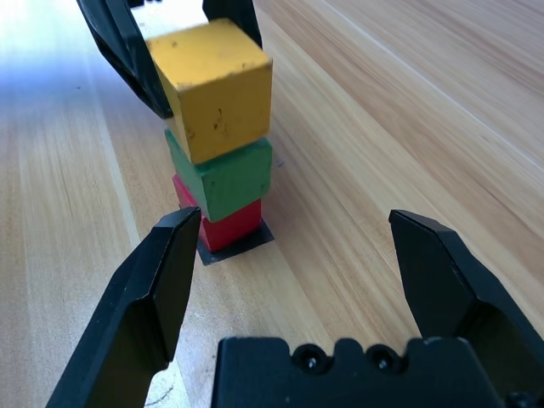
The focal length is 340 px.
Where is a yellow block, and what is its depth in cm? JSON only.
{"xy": [214, 71], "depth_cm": 13.2}
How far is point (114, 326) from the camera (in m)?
0.07
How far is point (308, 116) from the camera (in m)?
0.31
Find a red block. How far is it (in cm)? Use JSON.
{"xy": [219, 234], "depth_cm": 21.0}
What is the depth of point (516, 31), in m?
0.40
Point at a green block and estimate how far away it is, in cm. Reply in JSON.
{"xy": [229, 182], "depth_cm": 17.5}
